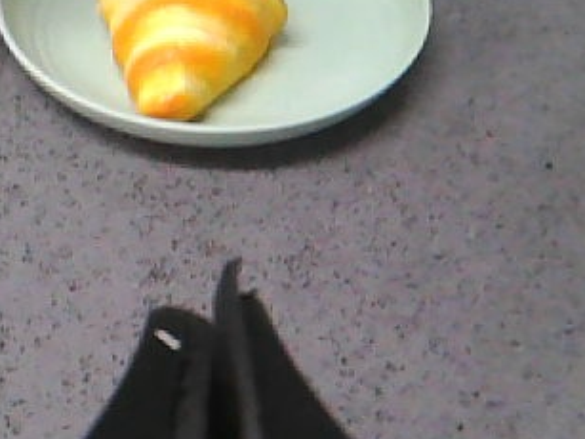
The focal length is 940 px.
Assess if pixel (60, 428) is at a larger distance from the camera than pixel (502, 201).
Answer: no
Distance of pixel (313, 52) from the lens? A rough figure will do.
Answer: I'd say 43 cm.
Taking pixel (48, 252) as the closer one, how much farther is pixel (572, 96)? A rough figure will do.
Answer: Pixel (572, 96) sits 9 cm further back.
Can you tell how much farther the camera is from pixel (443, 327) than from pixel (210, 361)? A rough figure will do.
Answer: About 24 cm.
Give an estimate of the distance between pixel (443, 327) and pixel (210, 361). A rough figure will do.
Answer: Best guess: 25 cm.
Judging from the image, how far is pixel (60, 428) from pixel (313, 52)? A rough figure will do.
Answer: approx 21 cm
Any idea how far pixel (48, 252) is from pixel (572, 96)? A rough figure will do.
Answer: Looks like 24 cm.
